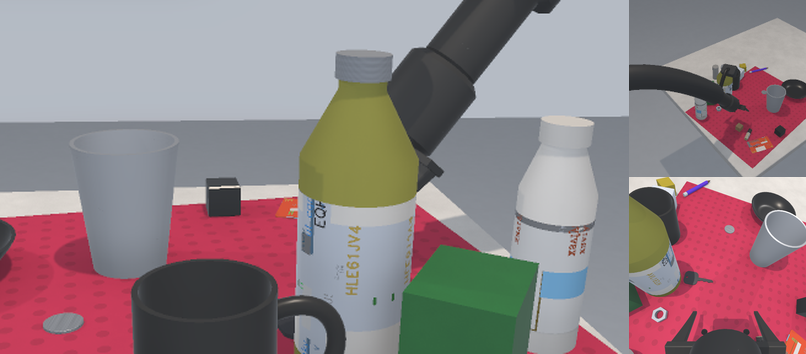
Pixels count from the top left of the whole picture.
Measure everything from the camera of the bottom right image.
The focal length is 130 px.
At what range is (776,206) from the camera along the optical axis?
1.184 ft

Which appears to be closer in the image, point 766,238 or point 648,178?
point 766,238

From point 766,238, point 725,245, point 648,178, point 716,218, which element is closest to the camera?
point 766,238

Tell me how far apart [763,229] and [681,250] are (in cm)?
16.5

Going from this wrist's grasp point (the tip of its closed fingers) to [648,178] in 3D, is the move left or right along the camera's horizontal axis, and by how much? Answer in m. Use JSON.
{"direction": "left", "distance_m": 0.190}

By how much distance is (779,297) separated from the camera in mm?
250

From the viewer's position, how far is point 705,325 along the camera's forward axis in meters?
0.212

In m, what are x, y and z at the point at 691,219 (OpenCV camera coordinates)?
(-0.061, -0.109, 0.304)

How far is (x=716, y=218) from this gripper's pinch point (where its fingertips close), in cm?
23.2

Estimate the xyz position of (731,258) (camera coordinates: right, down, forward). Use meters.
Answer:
(0.031, -0.016, 0.274)

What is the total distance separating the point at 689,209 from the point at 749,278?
0.222 meters

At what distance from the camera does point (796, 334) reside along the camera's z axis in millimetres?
224

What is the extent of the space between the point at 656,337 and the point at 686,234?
0.652 feet

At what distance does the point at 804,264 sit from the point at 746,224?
172mm

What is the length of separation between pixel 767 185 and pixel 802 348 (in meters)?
0.459

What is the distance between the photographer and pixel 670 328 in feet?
0.669

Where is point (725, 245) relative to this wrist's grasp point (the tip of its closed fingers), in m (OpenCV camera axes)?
(0.008, -0.107, 0.116)

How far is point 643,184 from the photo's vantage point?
1.084 feet

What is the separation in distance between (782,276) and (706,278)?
0.551 feet

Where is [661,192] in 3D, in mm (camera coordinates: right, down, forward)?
(-96, -125, 224)

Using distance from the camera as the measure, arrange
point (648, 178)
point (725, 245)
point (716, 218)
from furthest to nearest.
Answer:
point (648, 178)
point (716, 218)
point (725, 245)

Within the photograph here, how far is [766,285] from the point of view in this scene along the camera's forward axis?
25.8 centimetres

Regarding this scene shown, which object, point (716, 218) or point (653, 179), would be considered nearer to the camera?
point (716, 218)

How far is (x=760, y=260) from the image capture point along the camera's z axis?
25.0 cm

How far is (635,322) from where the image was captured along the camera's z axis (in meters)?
0.202
